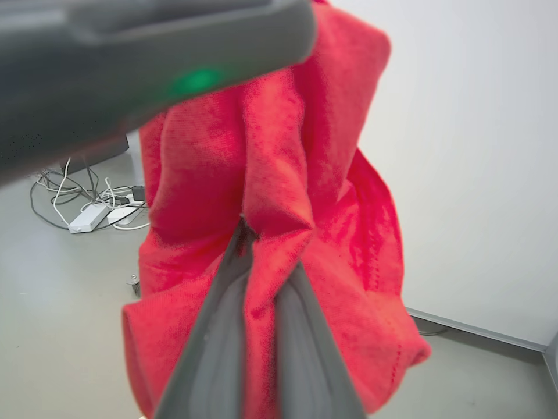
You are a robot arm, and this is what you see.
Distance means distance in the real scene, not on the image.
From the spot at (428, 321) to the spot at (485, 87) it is 21.2 inches.
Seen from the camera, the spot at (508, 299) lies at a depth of 21.7 inches.
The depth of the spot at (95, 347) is 25.1 inches.
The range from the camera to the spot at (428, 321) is 27.8 inches.
